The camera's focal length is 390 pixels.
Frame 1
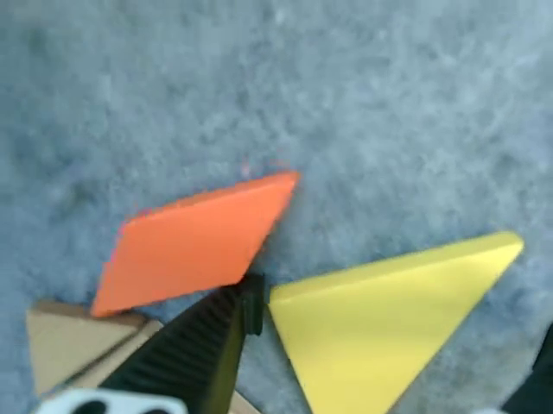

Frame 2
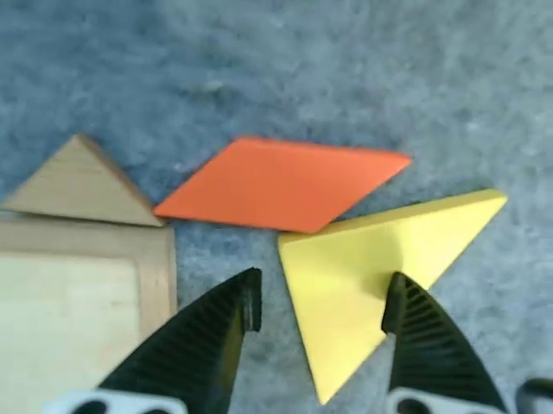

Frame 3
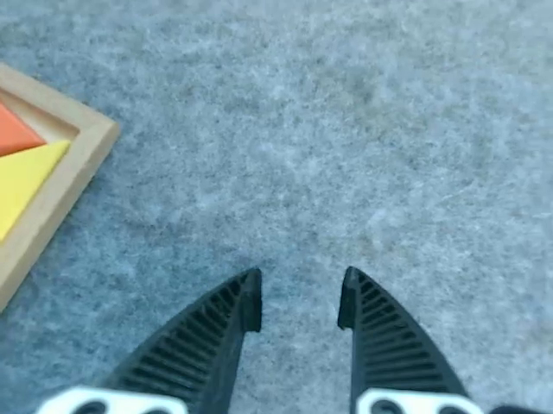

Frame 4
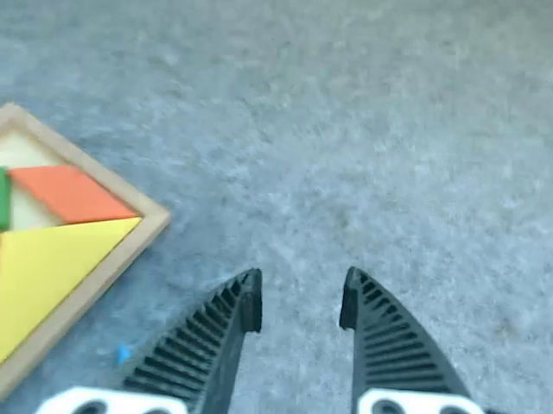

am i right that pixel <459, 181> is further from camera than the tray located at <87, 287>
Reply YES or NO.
YES

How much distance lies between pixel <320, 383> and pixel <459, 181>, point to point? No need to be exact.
The 3D distance between pixel <320, 383> and pixel <459, 181> comes to 0.15 m.

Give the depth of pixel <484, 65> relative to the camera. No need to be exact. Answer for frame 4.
The camera depth at pixel <484, 65> is 0.30 m.

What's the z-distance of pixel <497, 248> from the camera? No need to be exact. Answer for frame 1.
The distance between the camera and pixel <497, 248> comes out to 0.10 m.

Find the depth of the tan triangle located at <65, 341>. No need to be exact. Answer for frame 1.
The tan triangle located at <65, 341> is at a depth of 0.12 m.

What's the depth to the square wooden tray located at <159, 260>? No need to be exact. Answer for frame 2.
The square wooden tray located at <159, 260> lies at roughly 0.12 m from the camera.

